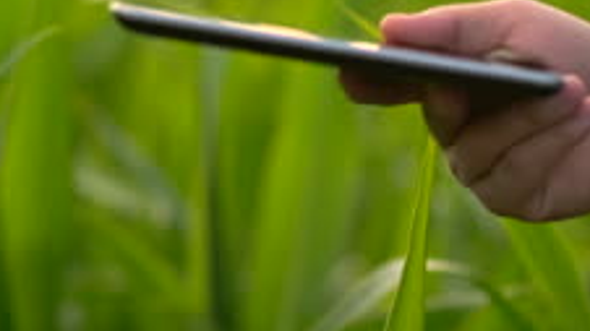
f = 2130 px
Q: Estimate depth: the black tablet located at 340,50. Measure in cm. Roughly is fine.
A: Estimated at 88cm.
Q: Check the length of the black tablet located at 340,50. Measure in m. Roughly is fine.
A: It's about 0.19m long.
